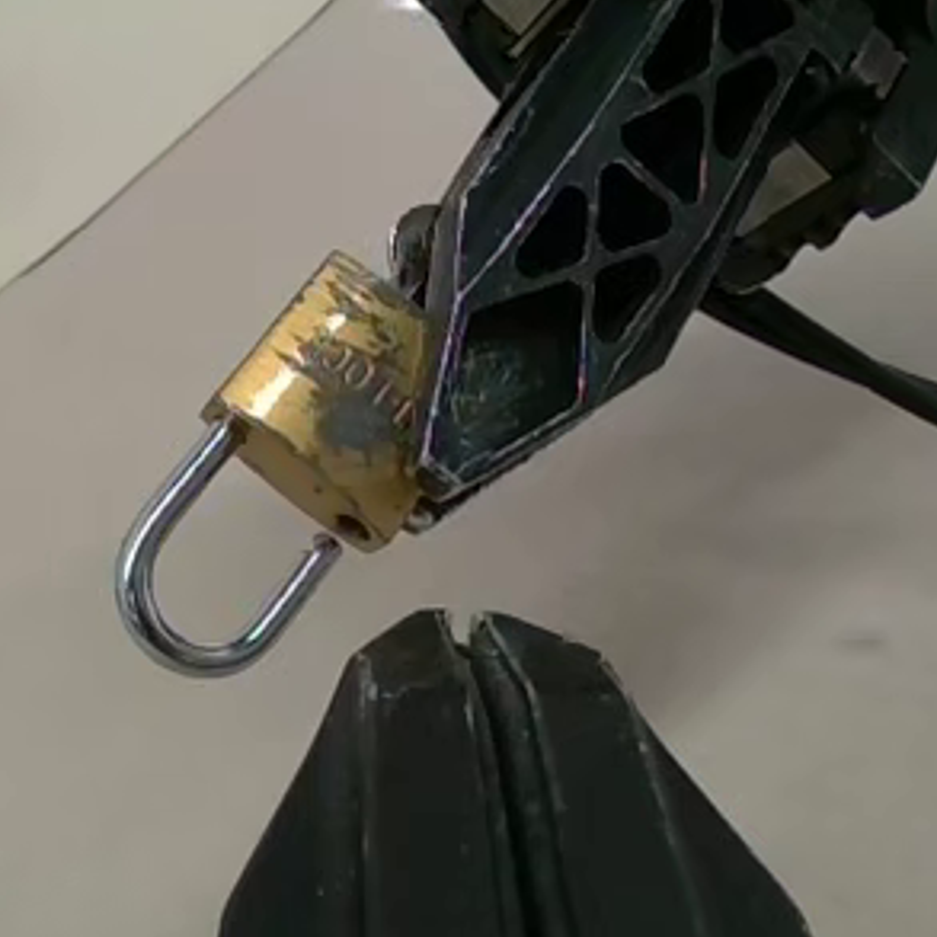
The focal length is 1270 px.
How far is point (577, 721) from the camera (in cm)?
7.6
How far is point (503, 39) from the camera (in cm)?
14.9
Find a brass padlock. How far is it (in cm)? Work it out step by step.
Pixel: (318, 410)
Endpoints: (205, 414), (364, 548)
Apparent size = sqrt((364 - 205)**2 + (548 - 414)**2) = 208 px
Real size ~ 2.1 cm
Depth = focal length * real size / apparent size = 1270 * 2.1 / 208 = 12.8 cm
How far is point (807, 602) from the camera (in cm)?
25.1
